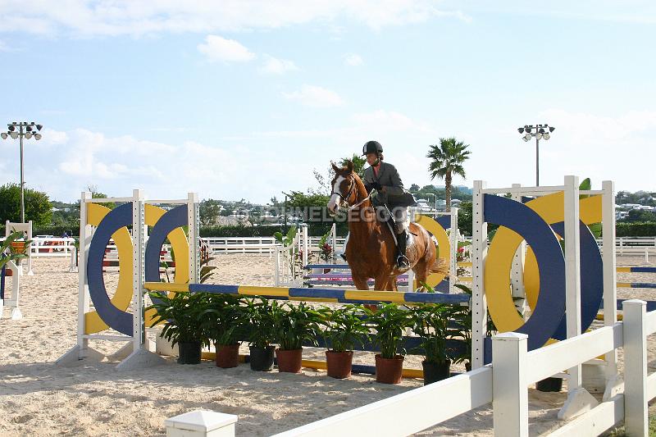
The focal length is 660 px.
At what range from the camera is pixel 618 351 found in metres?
6.93

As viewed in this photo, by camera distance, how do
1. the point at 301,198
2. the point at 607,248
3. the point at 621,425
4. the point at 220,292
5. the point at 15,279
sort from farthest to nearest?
the point at 301,198 > the point at 15,279 > the point at 220,292 > the point at 607,248 > the point at 621,425

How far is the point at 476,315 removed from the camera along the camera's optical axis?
5.09 metres

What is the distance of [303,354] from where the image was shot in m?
7.21

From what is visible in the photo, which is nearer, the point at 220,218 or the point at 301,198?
the point at 301,198

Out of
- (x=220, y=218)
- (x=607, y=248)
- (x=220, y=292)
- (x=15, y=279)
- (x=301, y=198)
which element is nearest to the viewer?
(x=607, y=248)

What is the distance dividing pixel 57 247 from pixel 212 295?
2446cm

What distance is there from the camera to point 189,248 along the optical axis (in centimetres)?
698

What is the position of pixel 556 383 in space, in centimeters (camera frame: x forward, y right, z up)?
(538, 186, -134)

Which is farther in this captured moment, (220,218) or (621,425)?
(220,218)

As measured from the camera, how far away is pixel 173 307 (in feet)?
21.8

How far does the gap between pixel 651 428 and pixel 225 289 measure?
3684mm

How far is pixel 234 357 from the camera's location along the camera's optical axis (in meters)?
6.38

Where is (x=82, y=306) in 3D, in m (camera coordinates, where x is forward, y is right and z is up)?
(7.03, -2.61, -0.93)

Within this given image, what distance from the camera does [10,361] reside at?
6.71m

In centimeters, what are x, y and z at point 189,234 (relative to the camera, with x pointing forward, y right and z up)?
(691, -144, -16)

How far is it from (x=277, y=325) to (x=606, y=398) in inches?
113

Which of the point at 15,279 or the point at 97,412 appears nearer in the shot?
the point at 97,412

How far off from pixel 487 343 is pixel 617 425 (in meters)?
1.10

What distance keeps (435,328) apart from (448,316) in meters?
0.15

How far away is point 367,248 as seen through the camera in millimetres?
7512

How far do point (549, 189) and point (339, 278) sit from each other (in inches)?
369

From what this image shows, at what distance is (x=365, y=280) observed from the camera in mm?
7648
